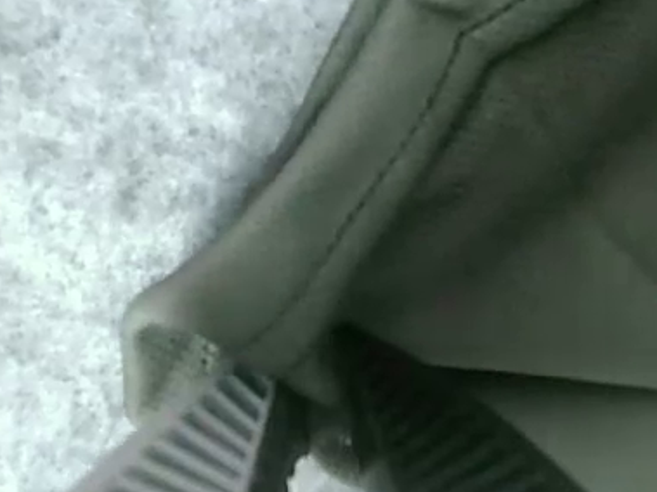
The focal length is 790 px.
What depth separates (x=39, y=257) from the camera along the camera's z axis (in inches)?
4.71

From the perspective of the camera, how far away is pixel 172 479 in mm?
93

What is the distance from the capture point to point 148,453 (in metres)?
0.096

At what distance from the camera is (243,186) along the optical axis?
10.9 centimetres

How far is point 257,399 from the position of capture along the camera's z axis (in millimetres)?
107

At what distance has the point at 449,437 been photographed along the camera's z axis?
0.096 metres

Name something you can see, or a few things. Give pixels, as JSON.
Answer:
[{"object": "olive shirt", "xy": [647, 139]}]

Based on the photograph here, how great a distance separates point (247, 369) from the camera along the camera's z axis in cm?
11.2

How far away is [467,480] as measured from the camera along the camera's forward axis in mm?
89
